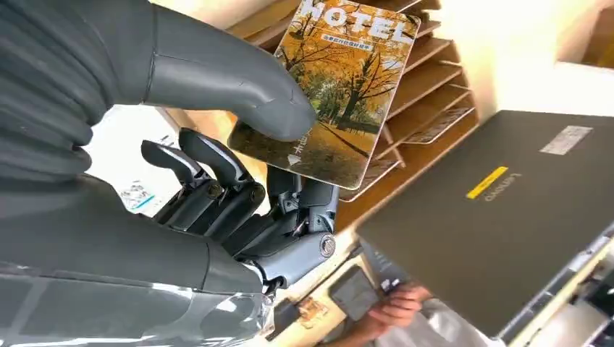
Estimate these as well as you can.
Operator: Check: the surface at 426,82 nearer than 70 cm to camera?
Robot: yes
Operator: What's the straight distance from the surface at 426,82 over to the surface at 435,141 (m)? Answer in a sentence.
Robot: The segment joining the surface at 426,82 and the surface at 435,141 has a length of 0.056 m.
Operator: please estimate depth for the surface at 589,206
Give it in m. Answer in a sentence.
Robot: Relative to the camera, the surface at 589,206 sits at a depth of 0.336 m.
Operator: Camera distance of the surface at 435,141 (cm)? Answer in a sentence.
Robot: Seen from the camera, the surface at 435,141 lies at a depth of 30.1 cm.
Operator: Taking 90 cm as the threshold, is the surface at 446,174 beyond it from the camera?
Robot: no
